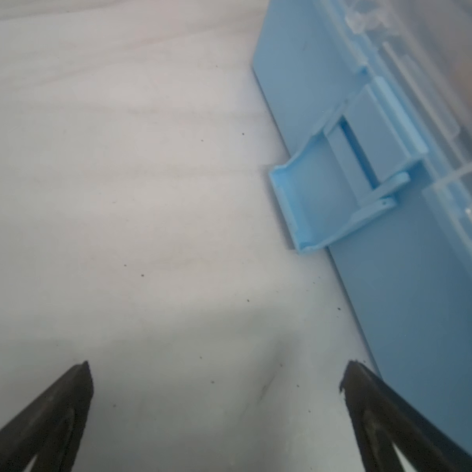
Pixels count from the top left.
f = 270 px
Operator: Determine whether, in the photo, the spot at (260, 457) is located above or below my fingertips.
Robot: below
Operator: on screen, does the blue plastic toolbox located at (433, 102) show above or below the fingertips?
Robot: above
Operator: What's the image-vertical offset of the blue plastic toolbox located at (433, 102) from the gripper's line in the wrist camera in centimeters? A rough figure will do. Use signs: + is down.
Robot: -8
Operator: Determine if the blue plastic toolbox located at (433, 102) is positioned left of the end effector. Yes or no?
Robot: no
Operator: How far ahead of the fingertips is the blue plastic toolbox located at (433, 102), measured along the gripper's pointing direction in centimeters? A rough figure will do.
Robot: 4
